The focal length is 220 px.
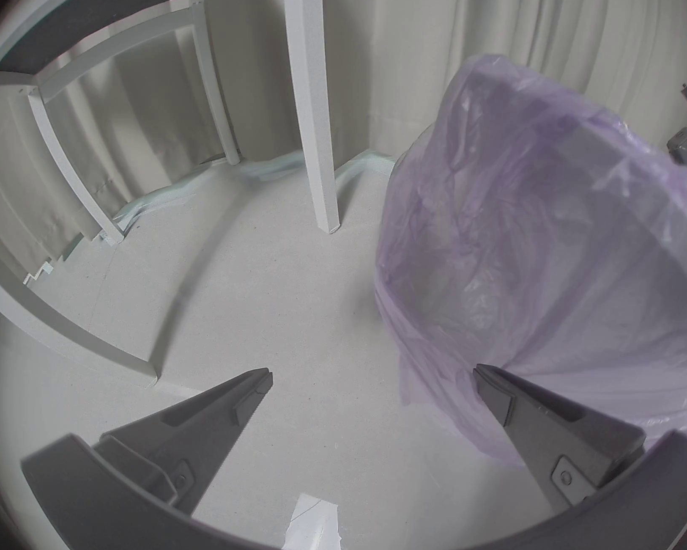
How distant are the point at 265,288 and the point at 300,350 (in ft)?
0.323

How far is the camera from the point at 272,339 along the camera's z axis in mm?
250

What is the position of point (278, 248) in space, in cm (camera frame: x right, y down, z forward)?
(-9.9, -4.0, 32.6)

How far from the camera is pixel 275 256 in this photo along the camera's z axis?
0.317 meters

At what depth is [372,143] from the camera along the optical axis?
43.7 centimetres

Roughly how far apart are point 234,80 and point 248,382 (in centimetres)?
49.8

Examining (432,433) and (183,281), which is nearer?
(432,433)

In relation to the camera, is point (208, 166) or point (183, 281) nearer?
point (183, 281)

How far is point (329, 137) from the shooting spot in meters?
0.220

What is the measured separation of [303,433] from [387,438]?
3.31 inches

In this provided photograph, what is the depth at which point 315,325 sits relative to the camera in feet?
0.841

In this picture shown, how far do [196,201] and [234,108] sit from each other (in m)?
0.212

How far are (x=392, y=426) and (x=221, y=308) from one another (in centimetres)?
25.0

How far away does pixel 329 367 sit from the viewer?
0.754 feet

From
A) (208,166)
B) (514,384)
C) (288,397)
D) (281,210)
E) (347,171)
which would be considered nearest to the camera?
(514,384)

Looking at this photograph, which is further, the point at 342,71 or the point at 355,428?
the point at 342,71

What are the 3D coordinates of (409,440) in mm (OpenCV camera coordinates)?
(61, 166, 182)

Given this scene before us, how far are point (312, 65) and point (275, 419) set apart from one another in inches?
13.66

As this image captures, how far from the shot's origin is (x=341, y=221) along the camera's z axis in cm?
35.2

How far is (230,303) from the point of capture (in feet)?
0.911

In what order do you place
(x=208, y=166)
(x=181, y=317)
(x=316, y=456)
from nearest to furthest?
(x=316, y=456), (x=181, y=317), (x=208, y=166)

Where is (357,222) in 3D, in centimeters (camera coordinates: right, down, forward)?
(2.3, -8.5, 34.9)

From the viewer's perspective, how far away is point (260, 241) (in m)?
0.337
